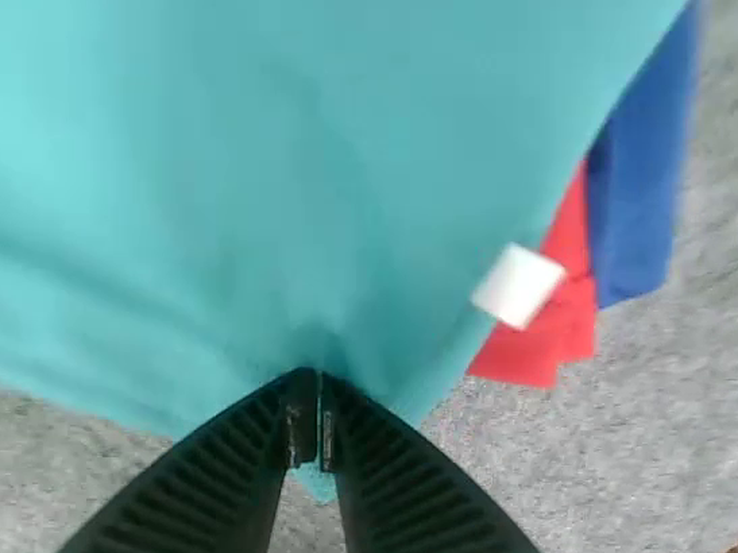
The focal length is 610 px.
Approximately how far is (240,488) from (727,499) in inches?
7.90

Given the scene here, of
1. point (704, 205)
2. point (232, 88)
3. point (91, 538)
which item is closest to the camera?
point (91, 538)

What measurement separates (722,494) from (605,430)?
0.178 ft

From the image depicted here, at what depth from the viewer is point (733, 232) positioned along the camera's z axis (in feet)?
0.578

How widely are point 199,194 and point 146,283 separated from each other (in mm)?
27

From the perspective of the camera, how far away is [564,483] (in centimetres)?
21.7

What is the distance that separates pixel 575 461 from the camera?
0.214 meters

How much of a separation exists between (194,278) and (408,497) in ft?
0.265

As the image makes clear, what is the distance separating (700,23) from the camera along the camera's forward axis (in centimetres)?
15.4

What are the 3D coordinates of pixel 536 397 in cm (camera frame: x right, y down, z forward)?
(5.5, 4.0, 20.2)

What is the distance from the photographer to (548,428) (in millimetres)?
208

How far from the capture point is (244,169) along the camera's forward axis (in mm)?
139

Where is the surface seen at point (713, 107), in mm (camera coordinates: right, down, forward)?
(90, -44, 162)

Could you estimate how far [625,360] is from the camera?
0.196 metres

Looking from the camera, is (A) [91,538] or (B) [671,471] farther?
(B) [671,471]

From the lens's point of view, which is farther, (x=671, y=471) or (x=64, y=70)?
(x=671, y=471)

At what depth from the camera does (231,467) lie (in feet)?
0.325

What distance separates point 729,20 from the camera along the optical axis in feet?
0.503

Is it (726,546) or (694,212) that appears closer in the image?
(694,212)

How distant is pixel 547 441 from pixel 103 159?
16.4 cm

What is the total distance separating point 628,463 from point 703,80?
12.8cm

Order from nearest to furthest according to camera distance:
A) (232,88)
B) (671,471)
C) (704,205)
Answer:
(232,88)
(704,205)
(671,471)

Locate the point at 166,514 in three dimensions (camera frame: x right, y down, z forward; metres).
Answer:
(-0.029, 0.035, 0.088)
